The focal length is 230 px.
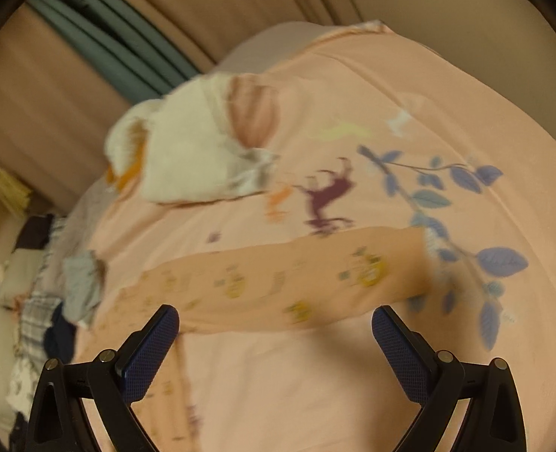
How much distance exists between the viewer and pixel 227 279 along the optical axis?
30.6 centimetres

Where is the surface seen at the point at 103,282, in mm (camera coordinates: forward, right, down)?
(575, -566, 174)

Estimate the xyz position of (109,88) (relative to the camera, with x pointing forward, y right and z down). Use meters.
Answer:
(0.792, -0.854, -0.724)

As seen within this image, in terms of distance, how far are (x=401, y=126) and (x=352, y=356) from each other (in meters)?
0.291

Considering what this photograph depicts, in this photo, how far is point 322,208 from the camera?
281 mm

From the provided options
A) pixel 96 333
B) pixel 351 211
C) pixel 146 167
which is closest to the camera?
pixel 351 211

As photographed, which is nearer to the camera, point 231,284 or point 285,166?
point 231,284

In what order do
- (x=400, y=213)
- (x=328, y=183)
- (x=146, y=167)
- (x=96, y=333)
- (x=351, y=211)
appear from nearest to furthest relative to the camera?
(x=400, y=213), (x=351, y=211), (x=328, y=183), (x=146, y=167), (x=96, y=333)

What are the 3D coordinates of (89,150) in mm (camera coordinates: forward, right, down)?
(979, -1115, -473)

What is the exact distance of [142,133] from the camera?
0.550 metres

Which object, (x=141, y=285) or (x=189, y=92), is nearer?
(x=189, y=92)

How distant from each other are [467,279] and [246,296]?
9.78 inches

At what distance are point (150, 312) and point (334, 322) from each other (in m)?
0.347

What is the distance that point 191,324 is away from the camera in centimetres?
30.1

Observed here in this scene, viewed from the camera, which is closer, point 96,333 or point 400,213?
point 400,213

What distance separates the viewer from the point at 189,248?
1.279ft

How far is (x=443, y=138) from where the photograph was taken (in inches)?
8.84

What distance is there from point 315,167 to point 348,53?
263mm

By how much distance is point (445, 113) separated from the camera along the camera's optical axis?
23.1 centimetres

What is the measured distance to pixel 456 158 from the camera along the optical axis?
20.7cm

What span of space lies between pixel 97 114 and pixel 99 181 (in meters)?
0.403

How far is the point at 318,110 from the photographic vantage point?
0.341 metres

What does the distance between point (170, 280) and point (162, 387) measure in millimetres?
194
